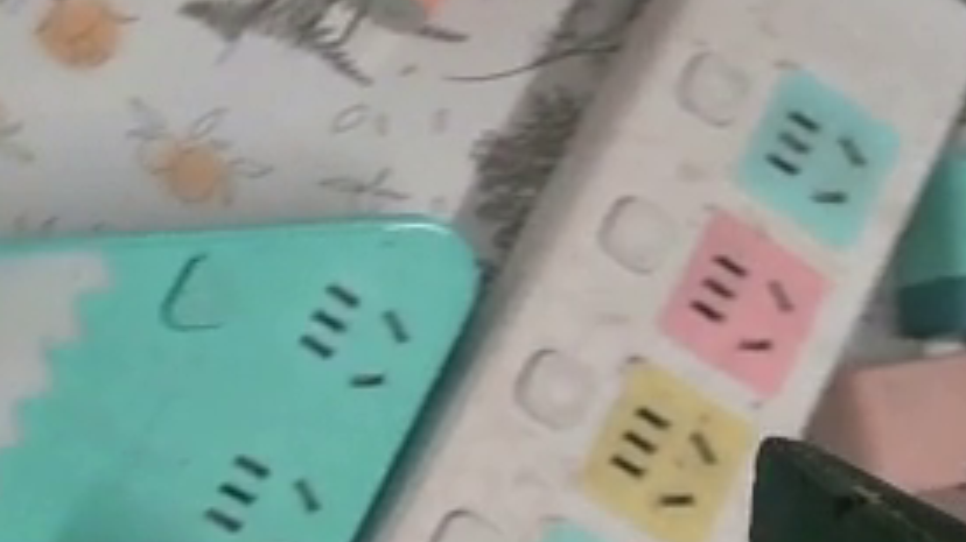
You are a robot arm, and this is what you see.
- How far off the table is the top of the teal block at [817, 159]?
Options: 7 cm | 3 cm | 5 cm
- 3 cm
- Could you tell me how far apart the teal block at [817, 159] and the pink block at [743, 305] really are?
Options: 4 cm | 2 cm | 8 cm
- 4 cm
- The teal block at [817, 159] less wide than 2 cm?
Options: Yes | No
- No
